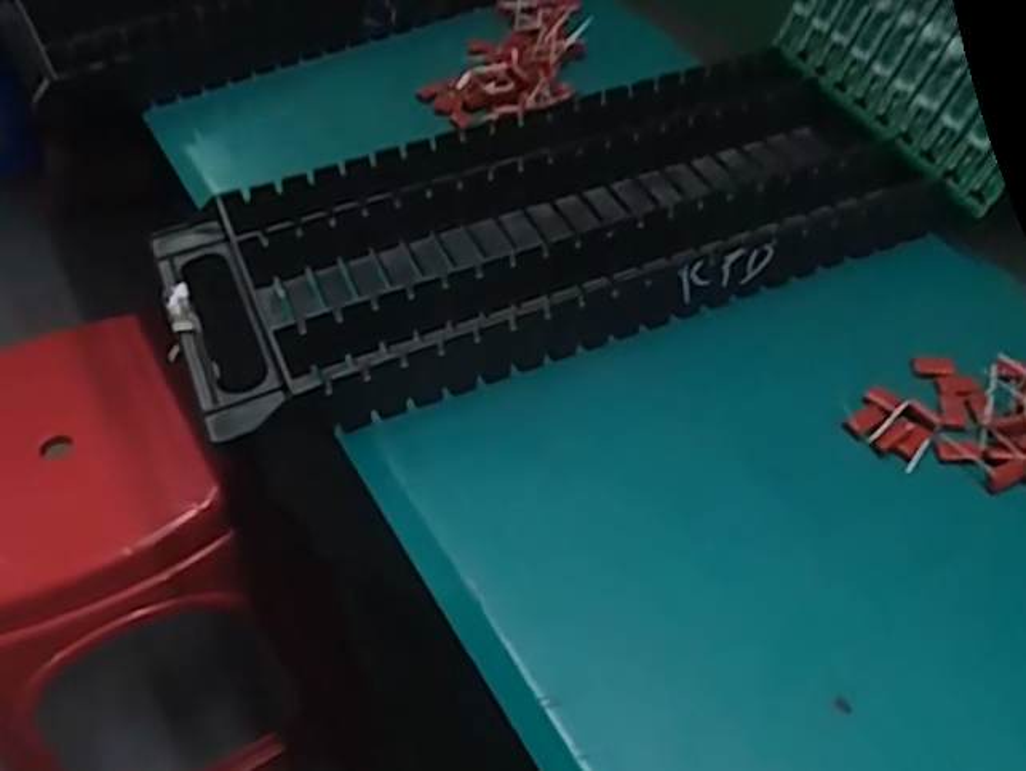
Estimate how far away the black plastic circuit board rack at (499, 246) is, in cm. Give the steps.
Edge pixels: (182, 353), (897, 154)
True size ~ 34.5 cm
Size in the image = sqrt((897 - 182)**2 + (353 - 154)**2) = 742 px
Focal length ~ 990 px
Depth = focal length * true size / size in the image = 990 * 34.5 / 742 = 46.0 cm
